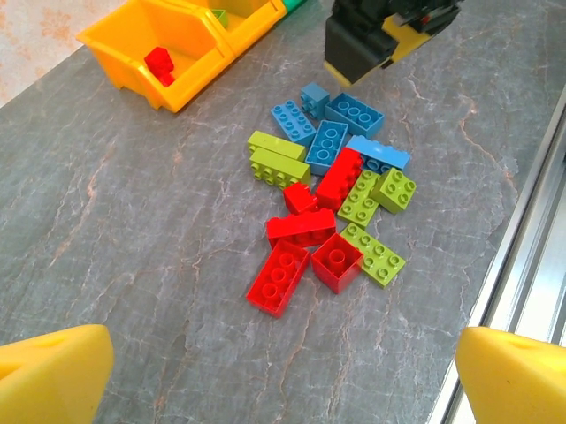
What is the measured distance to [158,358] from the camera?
31.0cm

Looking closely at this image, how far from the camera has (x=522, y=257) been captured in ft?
1.022

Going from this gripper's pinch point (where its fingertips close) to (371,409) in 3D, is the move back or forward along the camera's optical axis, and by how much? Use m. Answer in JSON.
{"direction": "forward", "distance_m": 0.174}

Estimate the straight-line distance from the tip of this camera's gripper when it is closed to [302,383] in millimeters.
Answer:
218

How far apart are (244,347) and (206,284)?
0.072 metres

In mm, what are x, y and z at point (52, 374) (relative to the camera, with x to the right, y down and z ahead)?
(-47, 33, 71)

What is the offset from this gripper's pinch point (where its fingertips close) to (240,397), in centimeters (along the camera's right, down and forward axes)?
(-3.3, 11.8, 19.1)

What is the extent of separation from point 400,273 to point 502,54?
0.342 meters

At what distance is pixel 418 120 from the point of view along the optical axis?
1.346ft

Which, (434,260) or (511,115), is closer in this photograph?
(434,260)

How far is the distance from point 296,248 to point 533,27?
456 mm

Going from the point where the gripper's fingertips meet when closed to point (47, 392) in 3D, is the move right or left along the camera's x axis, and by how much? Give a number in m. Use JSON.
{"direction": "left", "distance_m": 0.048}

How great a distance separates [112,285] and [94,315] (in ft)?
0.107

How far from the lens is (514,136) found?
379 millimetres

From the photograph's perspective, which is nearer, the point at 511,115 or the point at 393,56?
the point at 393,56

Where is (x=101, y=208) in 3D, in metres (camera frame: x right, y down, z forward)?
(-0.210, -0.005, 0.409)

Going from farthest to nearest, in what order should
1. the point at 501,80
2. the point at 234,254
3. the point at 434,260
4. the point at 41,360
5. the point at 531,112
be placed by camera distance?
the point at 501,80 → the point at 531,112 → the point at 234,254 → the point at 434,260 → the point at 41,360

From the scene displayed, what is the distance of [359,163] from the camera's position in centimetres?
35.7

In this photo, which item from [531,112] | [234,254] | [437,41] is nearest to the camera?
[234,254]

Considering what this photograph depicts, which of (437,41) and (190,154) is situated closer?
(190,154)

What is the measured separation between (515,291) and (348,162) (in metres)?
0.187

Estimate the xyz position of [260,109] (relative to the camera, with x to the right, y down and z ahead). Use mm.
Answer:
(-24, -136, 458)

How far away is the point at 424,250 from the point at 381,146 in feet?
0.372

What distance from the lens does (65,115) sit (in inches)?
20.19

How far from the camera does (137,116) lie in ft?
1.601

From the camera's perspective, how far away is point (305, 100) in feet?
1.374

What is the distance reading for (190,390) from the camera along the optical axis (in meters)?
0.293
